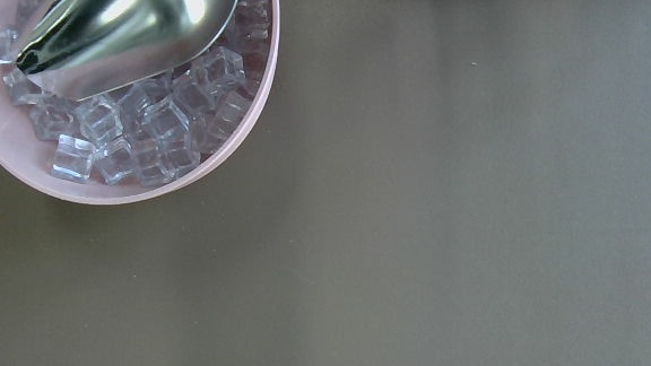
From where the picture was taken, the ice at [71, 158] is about 33.5 centimetres away.
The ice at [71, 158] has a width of 2.4 centimetres.
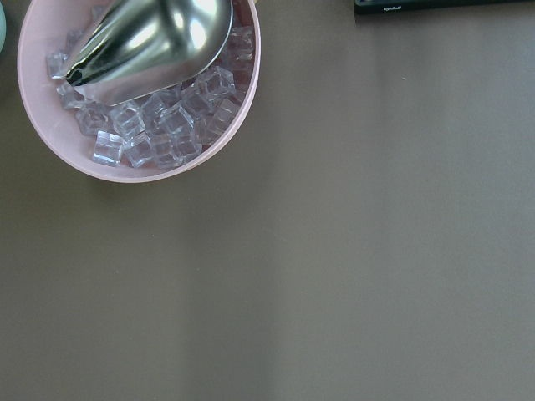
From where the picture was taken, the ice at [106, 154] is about 33.4 centimetres away.
